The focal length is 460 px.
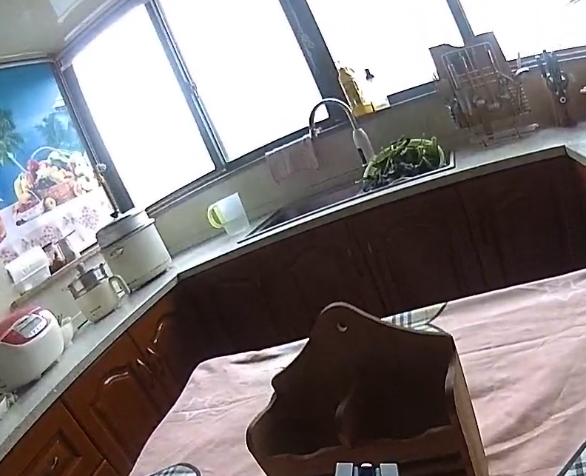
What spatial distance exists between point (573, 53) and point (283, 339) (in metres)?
1.676

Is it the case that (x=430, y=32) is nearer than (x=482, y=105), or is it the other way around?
(x=482, y=105)

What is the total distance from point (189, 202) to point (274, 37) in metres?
0.930

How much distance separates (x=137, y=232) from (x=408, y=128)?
3.925 ft

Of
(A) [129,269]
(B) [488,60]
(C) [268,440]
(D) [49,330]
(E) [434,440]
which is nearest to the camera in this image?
(E) [434,440]

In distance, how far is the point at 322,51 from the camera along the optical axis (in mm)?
2056

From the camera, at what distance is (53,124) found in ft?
7.560

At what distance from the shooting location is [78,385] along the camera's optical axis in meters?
1.191

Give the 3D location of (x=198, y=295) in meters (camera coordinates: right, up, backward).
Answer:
(-0.368, -0.209, -1.745)

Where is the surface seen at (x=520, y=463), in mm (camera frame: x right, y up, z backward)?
(190, -182, -312)

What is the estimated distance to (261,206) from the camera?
216.8 centimetres

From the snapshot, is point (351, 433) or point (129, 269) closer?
point (351, 433)

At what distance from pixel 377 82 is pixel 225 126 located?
820mm

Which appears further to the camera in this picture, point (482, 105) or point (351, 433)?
point (482, 105)

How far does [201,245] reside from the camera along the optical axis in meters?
2.248

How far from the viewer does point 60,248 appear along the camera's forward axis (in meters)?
1.994

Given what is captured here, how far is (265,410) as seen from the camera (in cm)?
31.9

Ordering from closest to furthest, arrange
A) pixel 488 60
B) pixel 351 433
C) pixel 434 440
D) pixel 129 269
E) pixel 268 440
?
pixel 434 440, pixel 351 433, pixel 268 440, pixel 488 60, pixel 129 269

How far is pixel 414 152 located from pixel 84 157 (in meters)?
1.877

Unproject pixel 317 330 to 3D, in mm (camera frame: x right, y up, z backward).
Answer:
(18, -66, -323)

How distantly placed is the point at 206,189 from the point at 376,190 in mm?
1049

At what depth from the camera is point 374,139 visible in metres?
1.887

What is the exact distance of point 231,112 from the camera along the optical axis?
2313 mm
